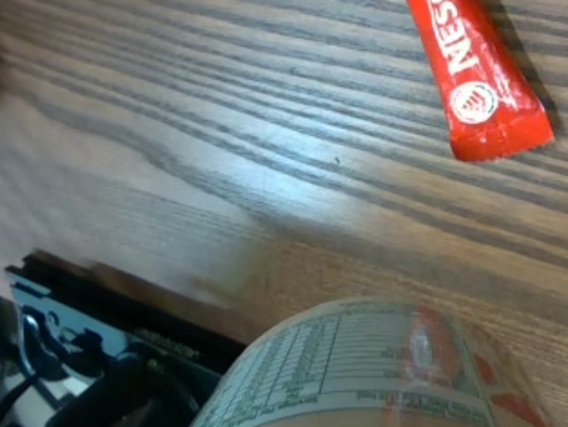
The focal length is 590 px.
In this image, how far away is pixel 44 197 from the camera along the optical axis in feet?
1.27

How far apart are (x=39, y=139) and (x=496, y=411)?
0.34 meters

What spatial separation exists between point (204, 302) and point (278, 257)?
73 millimetres

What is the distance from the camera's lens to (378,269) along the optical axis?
0.846 ft

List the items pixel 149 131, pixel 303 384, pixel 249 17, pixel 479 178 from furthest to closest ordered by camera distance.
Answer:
pixel 149 131 → pixel 249 17 → pixel 479 178 → pixel 303 384

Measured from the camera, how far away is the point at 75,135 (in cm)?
33.9

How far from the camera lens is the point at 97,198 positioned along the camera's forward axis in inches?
13.98

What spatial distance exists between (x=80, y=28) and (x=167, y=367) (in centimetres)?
18.0

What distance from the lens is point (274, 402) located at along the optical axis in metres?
0.08

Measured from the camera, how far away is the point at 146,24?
0.27 m

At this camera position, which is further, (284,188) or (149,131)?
(149,131)

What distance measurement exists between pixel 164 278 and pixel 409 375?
291 mm

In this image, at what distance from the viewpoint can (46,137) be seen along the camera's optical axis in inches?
13.98

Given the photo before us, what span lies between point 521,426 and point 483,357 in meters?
0.02

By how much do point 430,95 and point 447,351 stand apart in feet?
0.46

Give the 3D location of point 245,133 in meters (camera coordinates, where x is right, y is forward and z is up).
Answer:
(-0.016, 0.267, 0.035)

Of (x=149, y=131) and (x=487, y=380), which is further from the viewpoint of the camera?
(x=149, y=131)

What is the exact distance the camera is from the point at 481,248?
223 mm

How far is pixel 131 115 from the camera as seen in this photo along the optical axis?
30.6 cm

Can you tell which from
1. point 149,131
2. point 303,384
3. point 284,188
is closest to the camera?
point 303,384

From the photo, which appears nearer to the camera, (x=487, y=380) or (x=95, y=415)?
(x=487, y=380)

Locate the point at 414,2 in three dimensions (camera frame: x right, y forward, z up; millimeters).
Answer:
(42, 183, 67)

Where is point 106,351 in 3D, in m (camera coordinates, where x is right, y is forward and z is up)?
(-0.104, 0.370, -0.083)
